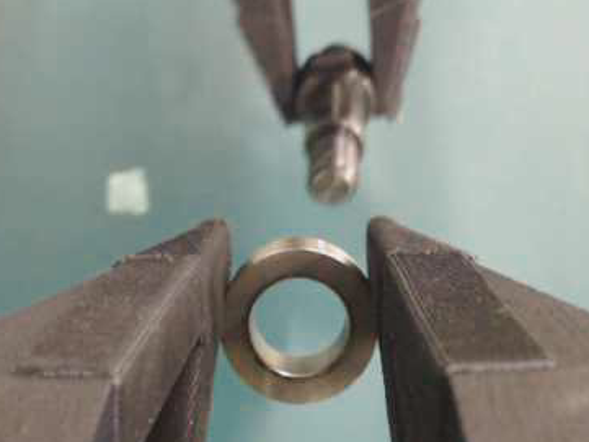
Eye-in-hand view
The real-world distance between the shaft at (333, 129) and the washer at (299, 318) is approximately 5 inches.
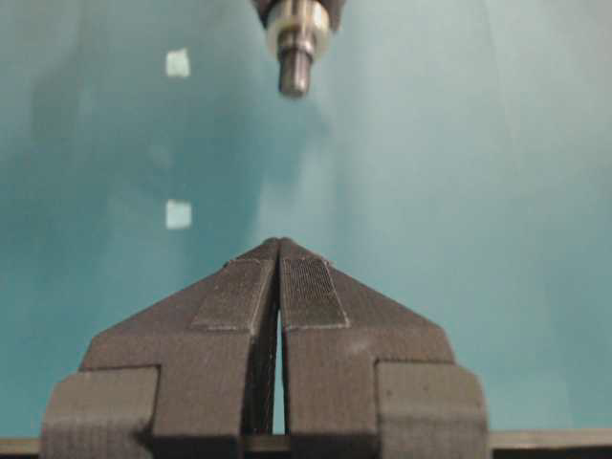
The real-world distance between point (584, 56) and point (579, 204) is approximately 4 inches.
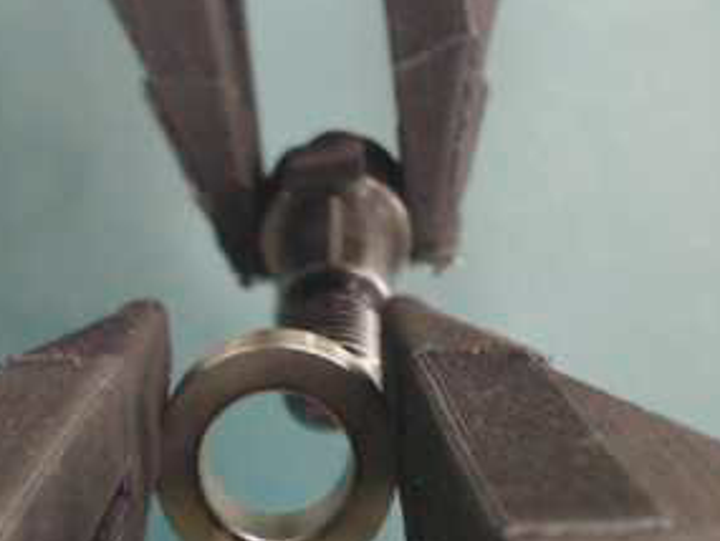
The real-world distance between the washer at (276, 453) and point (79, 135) is approximately 3 inches.
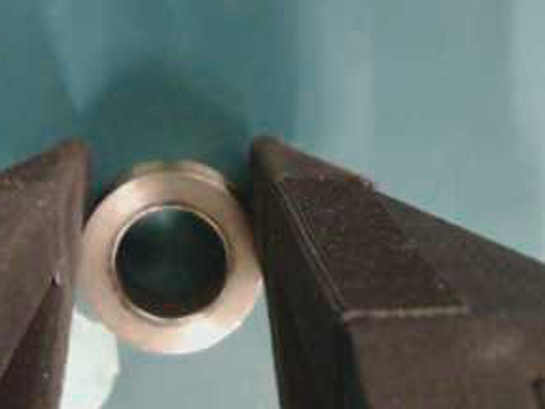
The real-world distance between point (475, 228) and the washer at (120, 269) is approximately 2 inches.
